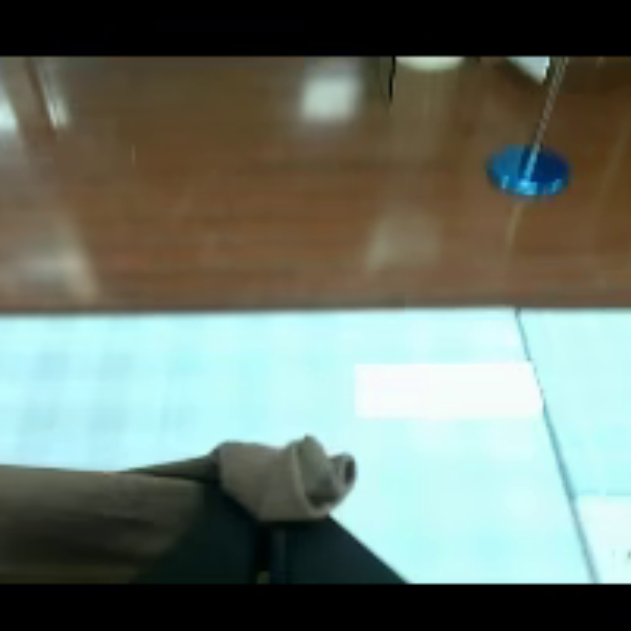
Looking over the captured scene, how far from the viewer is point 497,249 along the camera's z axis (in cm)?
98.1

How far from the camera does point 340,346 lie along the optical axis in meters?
0.862

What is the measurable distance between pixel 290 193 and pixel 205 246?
16.1cm

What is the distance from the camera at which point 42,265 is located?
93.4 cm

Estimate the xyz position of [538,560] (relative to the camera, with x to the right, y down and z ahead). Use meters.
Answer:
(0.212, 0.234, 0.693)

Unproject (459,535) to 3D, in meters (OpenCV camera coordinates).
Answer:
(0.141, 0.216, 0.707)

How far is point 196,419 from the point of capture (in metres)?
0.786

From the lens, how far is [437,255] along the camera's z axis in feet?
3.185

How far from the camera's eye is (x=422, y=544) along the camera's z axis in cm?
69.8

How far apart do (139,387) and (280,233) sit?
306 millimetres

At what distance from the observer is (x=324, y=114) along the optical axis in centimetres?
118.5

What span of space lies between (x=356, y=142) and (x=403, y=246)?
0.783ft

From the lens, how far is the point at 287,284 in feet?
3.046

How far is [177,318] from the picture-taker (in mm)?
883

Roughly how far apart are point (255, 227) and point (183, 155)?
20.1 cm

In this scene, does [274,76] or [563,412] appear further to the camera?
[274,76]

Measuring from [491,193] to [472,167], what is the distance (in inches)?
2.42

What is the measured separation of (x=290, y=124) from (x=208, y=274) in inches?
13.98

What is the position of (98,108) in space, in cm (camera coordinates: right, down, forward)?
(-35.6, -34.1, 118.2)

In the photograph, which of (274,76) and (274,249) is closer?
(274,249)
